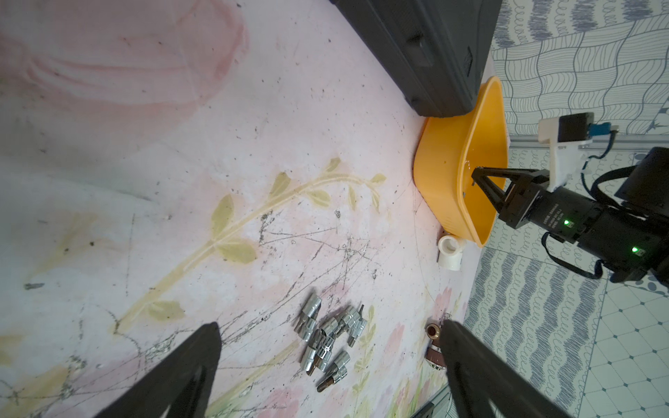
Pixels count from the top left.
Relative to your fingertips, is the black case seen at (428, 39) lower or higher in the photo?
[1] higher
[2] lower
[1] higher
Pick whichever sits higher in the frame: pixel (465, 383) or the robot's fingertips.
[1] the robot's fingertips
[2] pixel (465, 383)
[1] the robot's fingertips
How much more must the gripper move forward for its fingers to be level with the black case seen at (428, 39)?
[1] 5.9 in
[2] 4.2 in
[1] 5.9 in
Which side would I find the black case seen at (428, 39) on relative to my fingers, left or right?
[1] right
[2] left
[1] right
